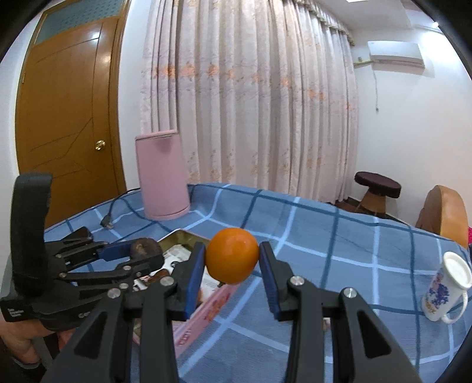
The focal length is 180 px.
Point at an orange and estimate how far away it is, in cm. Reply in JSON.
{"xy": [232, 255], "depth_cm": 10.6}
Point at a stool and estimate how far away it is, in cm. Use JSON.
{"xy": [382, 186], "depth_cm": 138.1}
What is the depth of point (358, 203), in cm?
206.9
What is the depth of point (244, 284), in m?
0.263
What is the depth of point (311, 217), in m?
0.373
